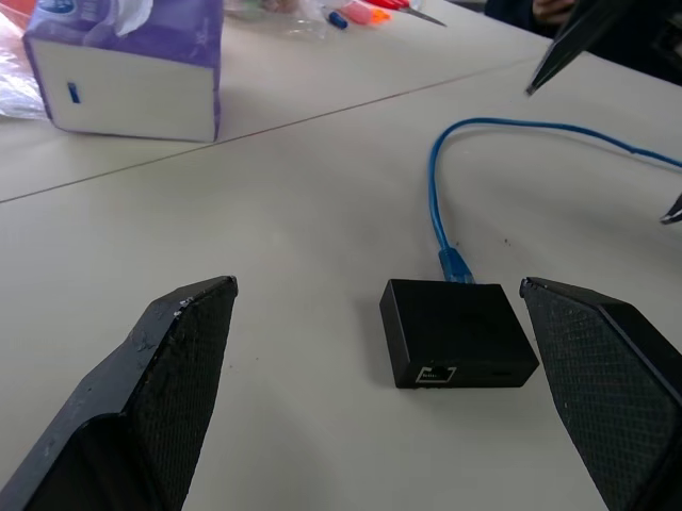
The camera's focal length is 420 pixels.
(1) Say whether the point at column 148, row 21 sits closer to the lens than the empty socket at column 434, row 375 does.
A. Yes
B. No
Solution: B.
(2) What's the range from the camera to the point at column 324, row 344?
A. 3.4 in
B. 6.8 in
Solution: B.
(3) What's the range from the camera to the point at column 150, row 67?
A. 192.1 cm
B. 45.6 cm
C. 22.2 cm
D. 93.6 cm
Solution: C.
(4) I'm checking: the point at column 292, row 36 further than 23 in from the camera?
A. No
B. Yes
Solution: A.
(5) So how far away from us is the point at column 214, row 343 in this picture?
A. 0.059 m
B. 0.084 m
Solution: B.
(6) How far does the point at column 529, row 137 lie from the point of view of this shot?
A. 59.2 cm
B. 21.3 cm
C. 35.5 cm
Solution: C.
